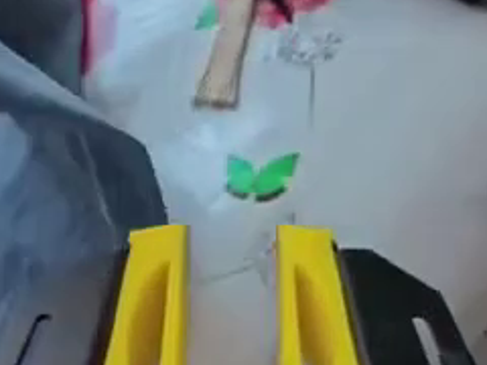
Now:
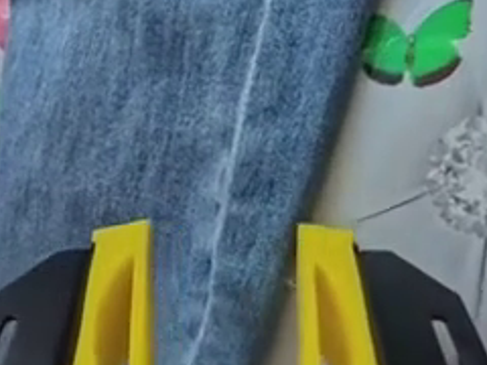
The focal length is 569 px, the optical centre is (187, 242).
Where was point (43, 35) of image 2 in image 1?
[14, 129]
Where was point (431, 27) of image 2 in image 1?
[271, 168]
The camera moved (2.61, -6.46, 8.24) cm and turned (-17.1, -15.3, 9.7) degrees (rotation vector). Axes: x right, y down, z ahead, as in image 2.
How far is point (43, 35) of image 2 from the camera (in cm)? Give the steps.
Same point in image 1: (14, 129)
Lens distortion: too large to triangulate
Depth ≈ 24.8 cm
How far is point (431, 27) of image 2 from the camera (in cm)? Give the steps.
Same point in image 1: (271, 168)
Lens distortion: too large to triangulate
Depth ≈ 16.3 cm
